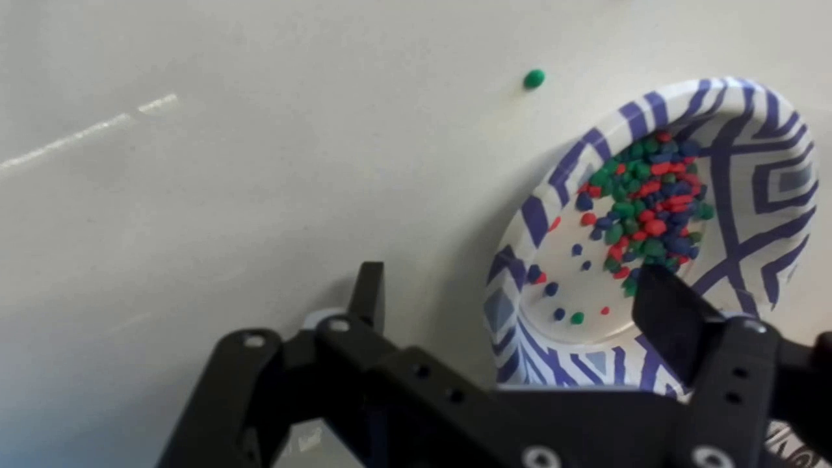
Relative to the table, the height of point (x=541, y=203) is 0.035 meters.
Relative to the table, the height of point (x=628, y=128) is 0.035 meters.
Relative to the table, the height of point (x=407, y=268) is 0.000 meters.
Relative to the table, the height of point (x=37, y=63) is 0.000 meters.
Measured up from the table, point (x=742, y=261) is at 0.023 meters.
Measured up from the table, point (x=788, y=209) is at 0.032 meters.
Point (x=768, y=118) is 0.036 meters above the table.
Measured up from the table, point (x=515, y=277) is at 0.036 meters.
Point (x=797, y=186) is 0.035 meters above the table.
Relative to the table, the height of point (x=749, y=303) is 0.032 meters.
